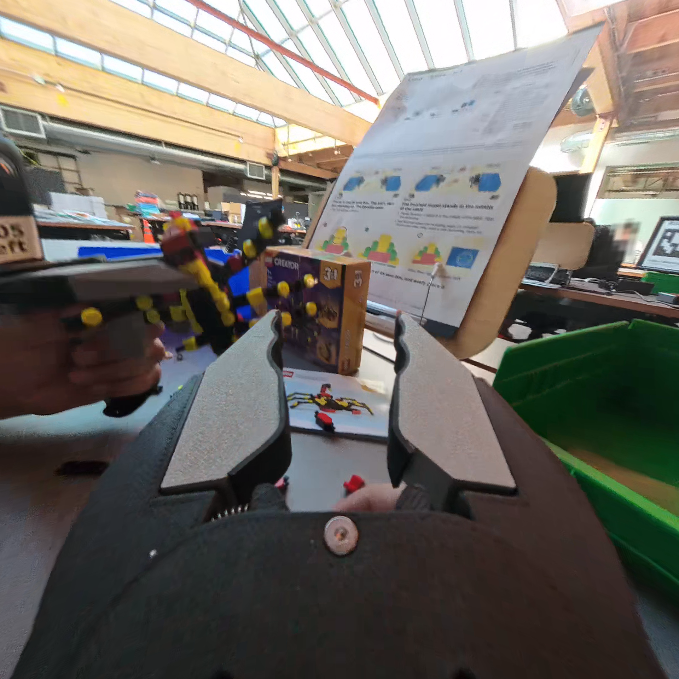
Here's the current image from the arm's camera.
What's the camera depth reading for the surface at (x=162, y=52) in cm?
Approx. 394.6 cm.
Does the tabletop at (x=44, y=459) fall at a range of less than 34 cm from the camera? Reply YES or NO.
YES.
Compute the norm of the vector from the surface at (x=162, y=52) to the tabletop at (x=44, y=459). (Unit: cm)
Approx. 596.1 cm.
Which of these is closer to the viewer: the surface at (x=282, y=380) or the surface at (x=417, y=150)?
The surface at (x=282, y=380).
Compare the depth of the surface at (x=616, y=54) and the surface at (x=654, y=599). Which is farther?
The surface at (x=616, y=54).
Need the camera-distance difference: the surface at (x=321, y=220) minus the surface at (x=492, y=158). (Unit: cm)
Approx. 13.6 cm.
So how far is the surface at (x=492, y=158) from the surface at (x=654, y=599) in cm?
Approx. 40.9 cm.
